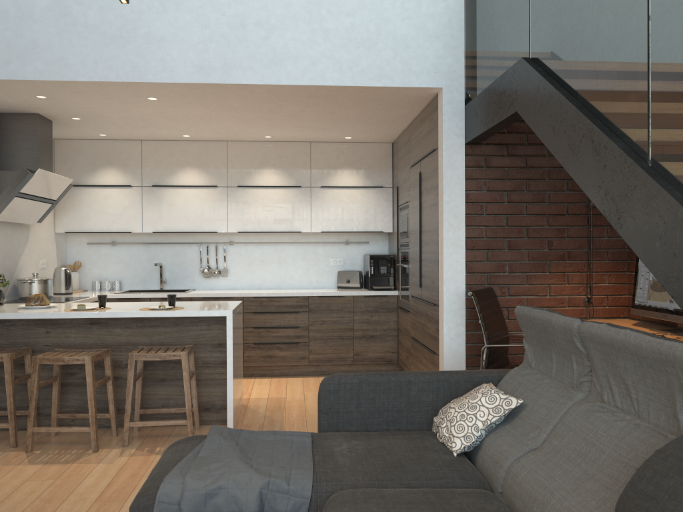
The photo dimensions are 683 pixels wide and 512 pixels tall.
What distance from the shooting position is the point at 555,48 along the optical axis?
284 centimetres

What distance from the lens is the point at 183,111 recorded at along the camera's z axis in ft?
15.9

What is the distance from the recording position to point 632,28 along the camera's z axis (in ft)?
7.19

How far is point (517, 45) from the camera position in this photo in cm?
331

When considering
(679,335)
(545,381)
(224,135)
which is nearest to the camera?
(545,381)

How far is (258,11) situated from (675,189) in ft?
10.0

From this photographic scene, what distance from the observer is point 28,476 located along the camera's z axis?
3.30m

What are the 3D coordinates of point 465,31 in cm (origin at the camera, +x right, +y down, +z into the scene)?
(90, -163, 429)

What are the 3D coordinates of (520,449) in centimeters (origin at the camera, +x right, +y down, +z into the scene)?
(68, 73, 224)

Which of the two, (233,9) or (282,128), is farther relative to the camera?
(282,128)

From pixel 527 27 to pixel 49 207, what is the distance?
4.31 meters

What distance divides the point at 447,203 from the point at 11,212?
3.47 metres

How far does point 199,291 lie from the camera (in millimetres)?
6140

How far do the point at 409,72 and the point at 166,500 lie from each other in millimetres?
3169

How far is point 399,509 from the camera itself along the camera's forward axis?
1.91 metres

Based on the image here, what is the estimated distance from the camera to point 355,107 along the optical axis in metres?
4.73

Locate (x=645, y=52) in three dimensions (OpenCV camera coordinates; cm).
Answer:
(109, -73, 211)

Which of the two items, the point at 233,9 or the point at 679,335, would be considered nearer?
the point at 679,335

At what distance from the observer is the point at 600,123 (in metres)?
2.40

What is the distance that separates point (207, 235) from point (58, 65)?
106 inches

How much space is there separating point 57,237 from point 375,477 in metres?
4.99

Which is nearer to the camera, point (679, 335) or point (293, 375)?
point (679, 335)

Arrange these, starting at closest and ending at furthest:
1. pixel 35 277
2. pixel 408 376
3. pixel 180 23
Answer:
pixel 408 376 → pixel 180 23 → pixel 35 277
